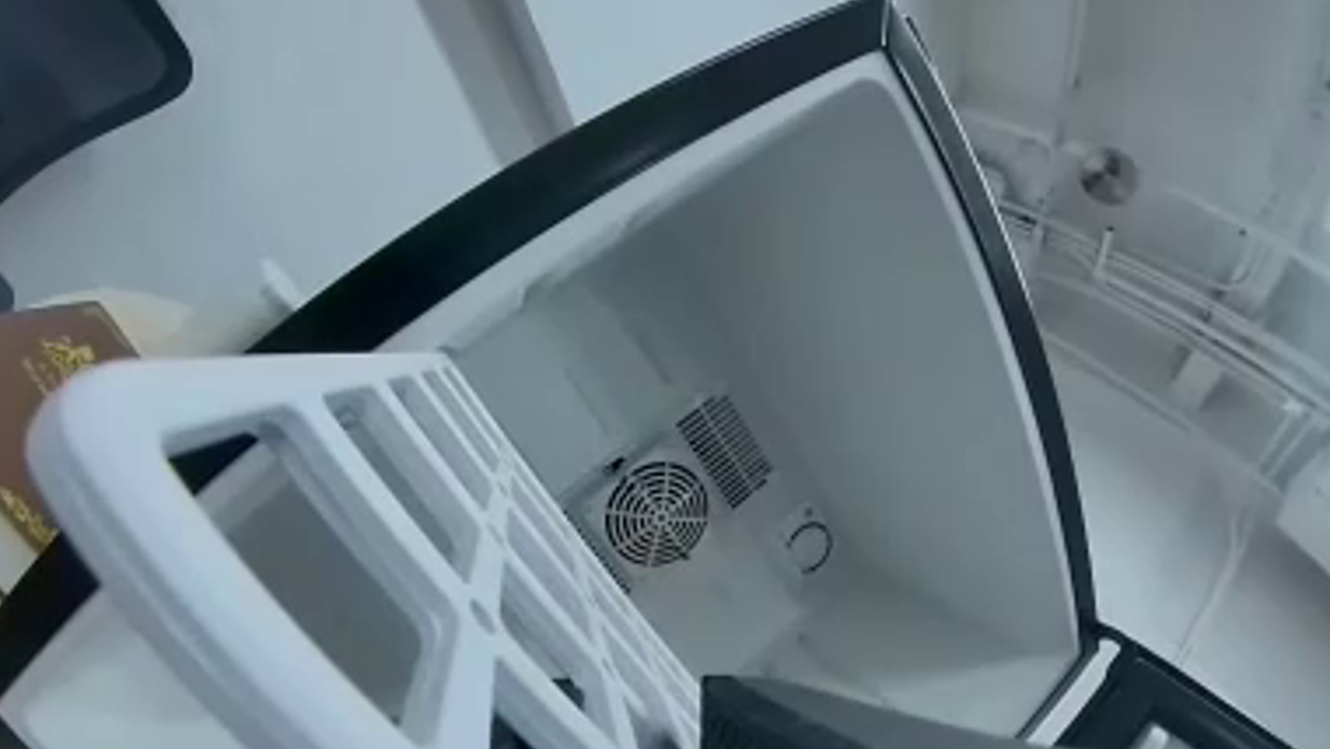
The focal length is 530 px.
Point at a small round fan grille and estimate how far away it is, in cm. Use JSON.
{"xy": [656, 509], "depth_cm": 37.7}
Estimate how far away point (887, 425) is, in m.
0.299
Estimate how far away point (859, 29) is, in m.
0.156
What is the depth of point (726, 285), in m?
0.337
